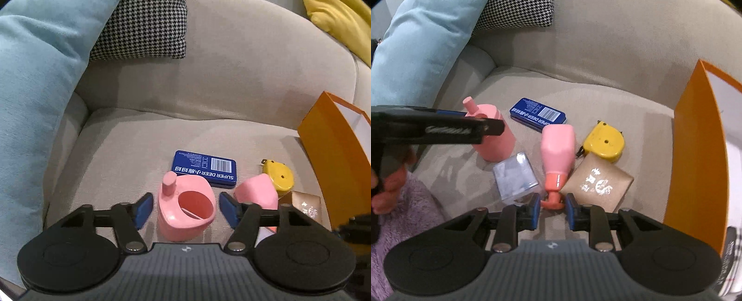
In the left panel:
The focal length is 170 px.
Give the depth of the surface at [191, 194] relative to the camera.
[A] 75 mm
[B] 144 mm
[B] 144 mm
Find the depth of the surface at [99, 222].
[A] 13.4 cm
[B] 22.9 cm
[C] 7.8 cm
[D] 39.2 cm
[C] 7.8 cm
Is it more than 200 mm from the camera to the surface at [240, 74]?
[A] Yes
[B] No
[A] Yes
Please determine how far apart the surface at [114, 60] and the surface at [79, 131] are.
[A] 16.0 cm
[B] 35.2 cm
[A] 16.0 cm
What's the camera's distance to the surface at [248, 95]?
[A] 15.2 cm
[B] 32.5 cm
[B] 32.5 cm
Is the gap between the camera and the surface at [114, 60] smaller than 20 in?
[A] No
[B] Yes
[B] Yes
